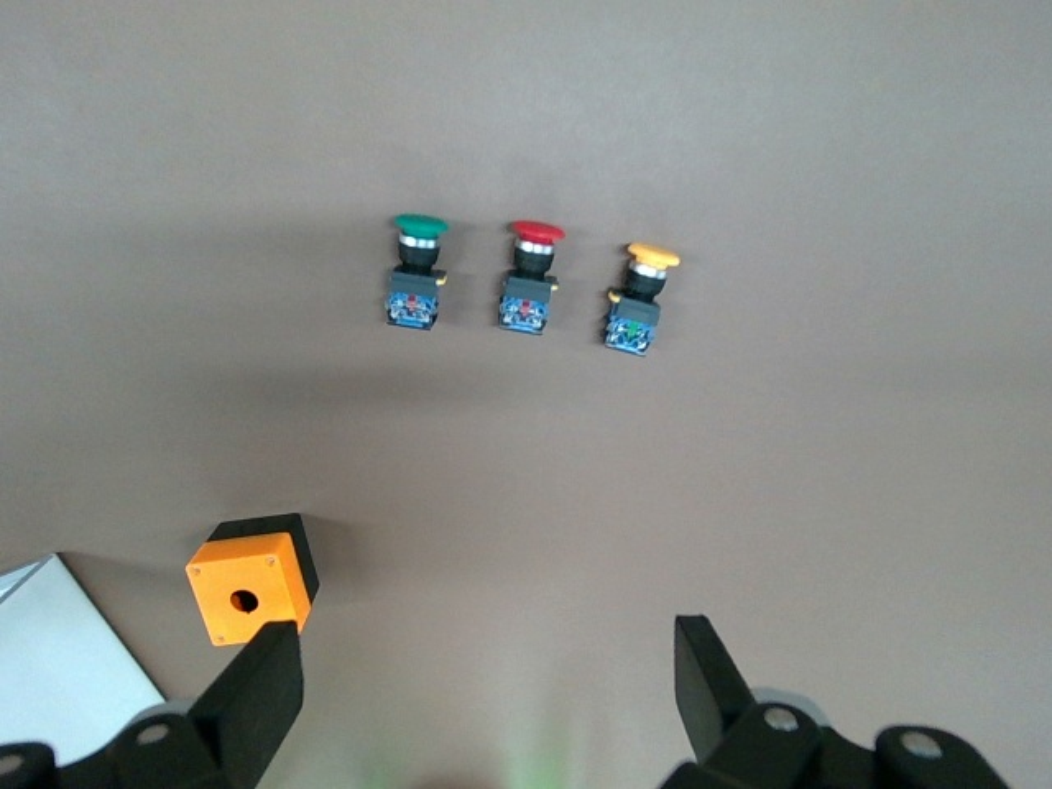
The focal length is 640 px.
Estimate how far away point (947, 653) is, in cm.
62.9
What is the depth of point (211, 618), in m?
0.496
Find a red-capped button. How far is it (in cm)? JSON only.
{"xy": [531, 230], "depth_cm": 44.5}
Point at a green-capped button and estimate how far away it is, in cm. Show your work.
Pixel: (418, 226)
Endpoints: (394, 222), (446, 231)
Apparent span = √((446 − 394)² + (231 − 222)²) = 53 px
True span ≈ 3.7 cm
Distance = focal length × true span / apparent span = 640 × 3.7 / 53 = 44.7 cm
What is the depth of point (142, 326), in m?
0.482
